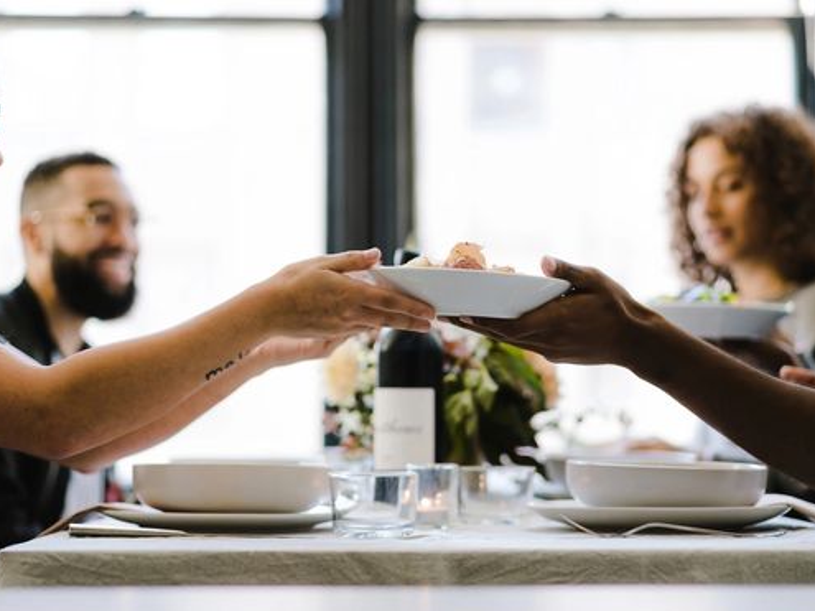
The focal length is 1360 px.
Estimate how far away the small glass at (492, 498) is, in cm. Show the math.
Endpoints: (458, 494), (532, 494)
Physical size ≈ 9.5 cm
Apparent size = 532 − 458 = 74 px
Distance from the camera = focal length × physical size ÷ apparent size = 1360 × 9.5 ÷ 74 = 174.6 cm
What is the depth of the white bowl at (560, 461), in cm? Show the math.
Endpoints: (538, 461), (697, 459)
Physical size ≈ 25.4 cm
Apparent size = √((697 − 538)² + (461 − 459)²) = 159 px
Distance from the camera = focal length × physical size ÷ apparent size = 1360 × 25.4 ÷ 159 = 217.3 cm
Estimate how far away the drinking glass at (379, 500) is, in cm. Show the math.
Endpoints: (330, 503), (416, 503)
Physical size ≈ 9.7 cm
Apparent size = 416 − 330 = 86 px
Distance from the camera = focal length × physical size ÷ apparent size = 1360 × 9.7 ÷ 86 = 153.4 cm
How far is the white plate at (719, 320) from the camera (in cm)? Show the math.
Endpoints: (649, 307), (789, 312)
Physical size ≈ 24.3 cm
Apparent size = √((789 − 649)² + (312 − 307)²) = 140 px
Distance from the camera = focal length × physical size ÷ apparent size = 1360 × 24.3 ÷ 140 = 236.1 cm
